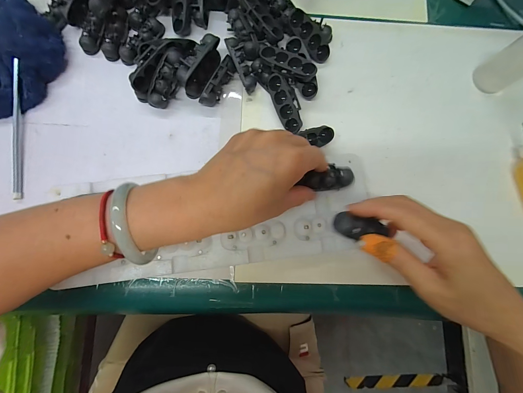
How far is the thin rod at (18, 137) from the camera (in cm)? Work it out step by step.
Edges: (17, 58), (17, 200)
Actual span ≈ 15.1 cm
Apparent span = 200 − 58 = 142 px
Focal length ≈ 260 px
Depth = focal length × actual span ÷ apparent span = 260 × 15.1 ÷ 142 = 27.6 cm
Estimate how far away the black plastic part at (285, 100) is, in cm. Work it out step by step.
Edges: (273, 74), (297, 133)
Actual span ≈ 6.9 cm
Apparent span = √((297 − 273)² + (133 − 74)²) = 64 px
Depth = focal length × actual span ÷ apparent span = 260 × 6.9 ÷ 64 = 28.0 cm
